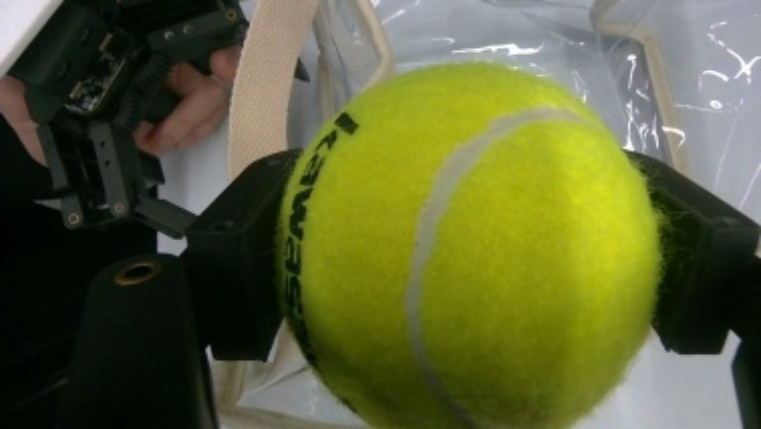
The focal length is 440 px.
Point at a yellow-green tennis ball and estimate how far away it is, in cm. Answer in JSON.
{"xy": [470, 260], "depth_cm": 6.0}
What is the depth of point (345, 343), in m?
0.07
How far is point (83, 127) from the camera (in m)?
0.22
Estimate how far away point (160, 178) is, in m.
0.25
